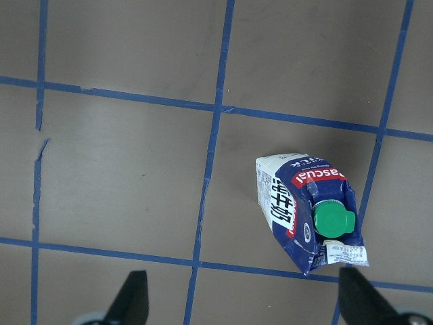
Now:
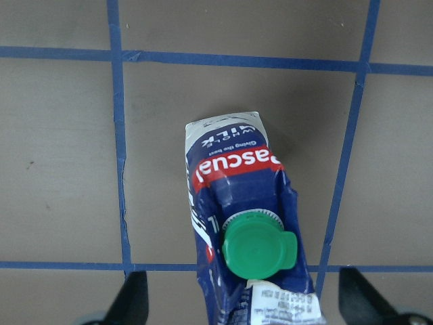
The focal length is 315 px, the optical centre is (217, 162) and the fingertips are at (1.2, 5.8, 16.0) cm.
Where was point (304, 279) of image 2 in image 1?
[358, 239]
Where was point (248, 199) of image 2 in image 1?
[328, 193]
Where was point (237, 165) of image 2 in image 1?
[321, 176]
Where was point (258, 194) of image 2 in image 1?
[333, 191]
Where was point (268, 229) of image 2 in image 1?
[340, 209]
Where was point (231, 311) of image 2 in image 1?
[315, 256]
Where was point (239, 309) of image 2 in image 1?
[318, 256]
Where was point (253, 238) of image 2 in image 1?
[332, 213]
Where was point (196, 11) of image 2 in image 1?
[274, 86]
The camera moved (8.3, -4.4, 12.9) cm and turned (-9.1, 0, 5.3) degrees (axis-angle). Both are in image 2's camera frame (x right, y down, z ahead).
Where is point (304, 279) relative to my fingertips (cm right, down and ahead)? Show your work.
Same point in image 1: (358, 239)
Lens distortion: small
With the camera's turn undone = (358, 239) rotated by (9.1, 0, -5.3) degrees = (359, 175)
Disparity in y = 175 - 279 = -104 px
Pixels from centre = 175 - 162 = 13 px
Depth = (focal length * move down - pixels from centre * move ahead) / disparity = (315 * (-4.4) - 13 * 12.9) / (-104) = (-1386 - 167.7) / (-104) = -1553.7 / (-104) = 14.9 cm
Right of the camera = (x - centre x) * depth / focal length = (304 - 217) * 14.9 / 315 = 4.1 cm
Down from the camera = (y - centre y) * depth / focal length = (279 - 162) * 14.9 / 315 = 5.5 cm
From the fingertips = (right, down, depth) - fingertips = (4.1, 5.5, 14.9) - (1.2, 5.8, 16.0) = (2.9, -0.3, -1.1) cm
Between the fingers? maybe
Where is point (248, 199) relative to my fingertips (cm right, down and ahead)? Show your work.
Same point in image 1: (328, 193)
Lens distortion: small
With the camera's turn undone = (328, 193) rotated by (9.1, 0, -5.3) degrees = (328, 133)
Disparity in x = 328 - 248 = 80 px
Pixels from centre = 328 - 217 = 111 px
Depth = (focal length * move right - pixels from centre * move ahead) / disparity = (315 * 8.3 - 111 * 12.9) / 80 = (2614.5 - 1431.9) / 80 = 1182.6 / 80 = 14.8 cm
Right of the camera = (x - centre x) * depth / focal length = (248 - 217) * 14.8 / 315 = 1.5 cm
Down from the camera = (y - centre y) * depth / focal length = (199 - 162) * 14.8 / 315 = 1.7 cm
From the fingertips = (right, down, depth) - fingertips = (1.5, 1.7, 14.8) - (1.2, 5.8, 16.0) = (0.3, -4.1, -1.2) cm
Between the fingers? no
